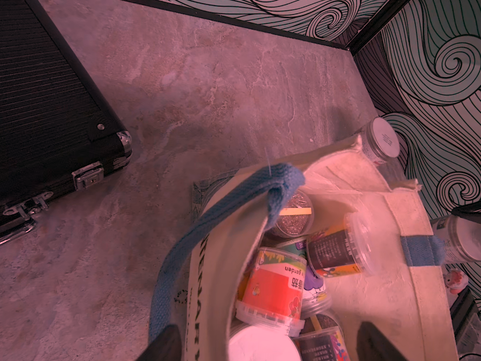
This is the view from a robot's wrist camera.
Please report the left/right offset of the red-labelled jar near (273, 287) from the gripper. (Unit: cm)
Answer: right 0.5 cm
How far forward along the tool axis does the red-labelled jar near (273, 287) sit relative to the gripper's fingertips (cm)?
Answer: 10.8 cm
